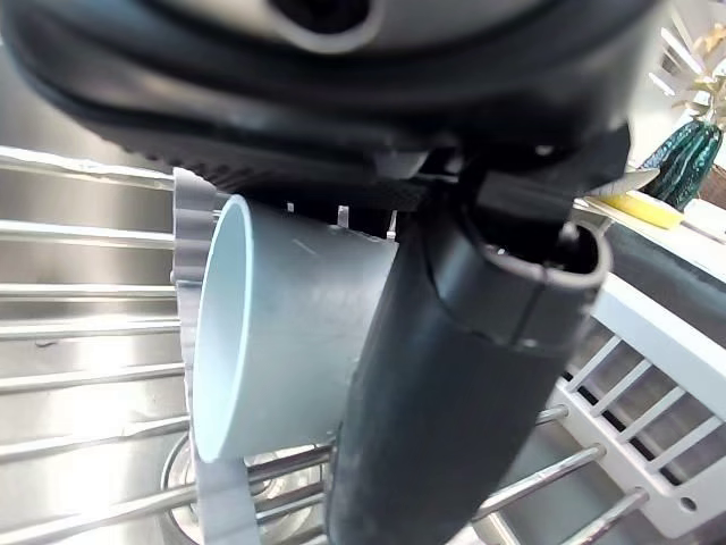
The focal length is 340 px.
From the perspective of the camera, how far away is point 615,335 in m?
0.21

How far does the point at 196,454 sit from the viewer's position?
10.2 cm

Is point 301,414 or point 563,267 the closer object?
point 563,267

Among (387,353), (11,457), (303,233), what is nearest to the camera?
(387,353)

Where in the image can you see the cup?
[285, 330]

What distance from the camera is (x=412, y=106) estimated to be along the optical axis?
0.155 ft

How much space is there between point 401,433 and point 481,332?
27 millimetres

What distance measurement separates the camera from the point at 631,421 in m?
0.20

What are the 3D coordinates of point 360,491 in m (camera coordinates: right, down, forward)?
(-0.004, 0.046, 0.076)

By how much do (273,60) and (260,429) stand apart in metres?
0.08

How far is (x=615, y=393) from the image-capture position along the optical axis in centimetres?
20.6

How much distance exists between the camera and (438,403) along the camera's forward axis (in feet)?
0.20

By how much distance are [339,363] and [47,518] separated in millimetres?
151

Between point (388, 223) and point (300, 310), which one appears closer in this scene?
point (300, 310)

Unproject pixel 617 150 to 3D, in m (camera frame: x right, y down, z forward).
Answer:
(0.037, -0.021, 0.053)

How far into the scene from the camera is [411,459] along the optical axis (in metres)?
0.07

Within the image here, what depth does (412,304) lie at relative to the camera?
6.1 centimetres

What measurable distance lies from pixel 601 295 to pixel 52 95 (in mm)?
252
